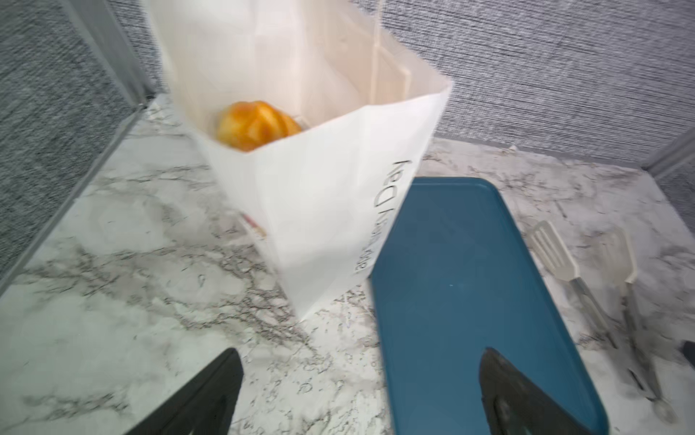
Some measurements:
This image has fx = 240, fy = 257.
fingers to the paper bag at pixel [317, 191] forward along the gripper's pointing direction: 5.6 cm
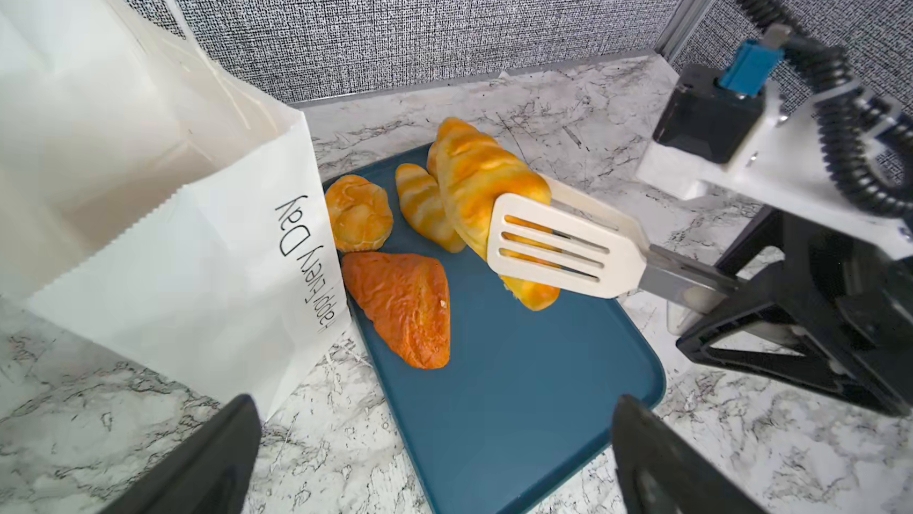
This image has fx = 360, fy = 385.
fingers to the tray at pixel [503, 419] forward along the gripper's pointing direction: 16.0 cm
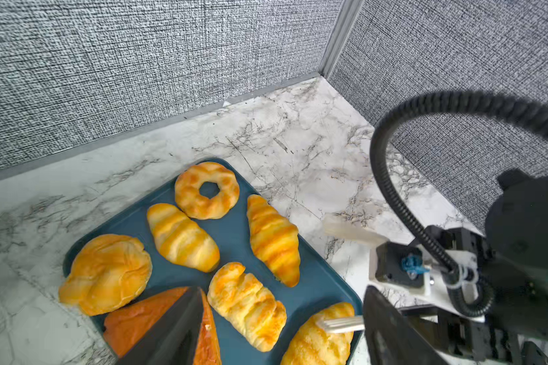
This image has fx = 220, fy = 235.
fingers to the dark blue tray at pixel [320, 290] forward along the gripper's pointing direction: 18.0 cm
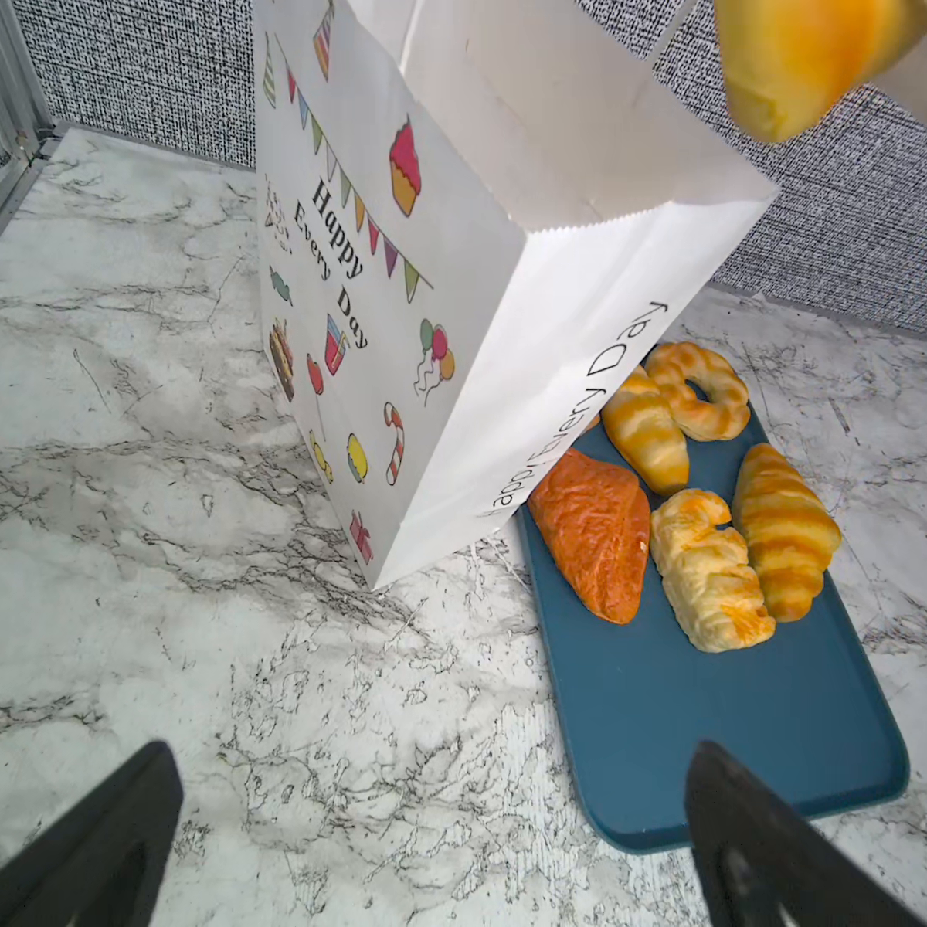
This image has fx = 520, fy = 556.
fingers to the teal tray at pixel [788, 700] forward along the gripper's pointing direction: 21.0 cm
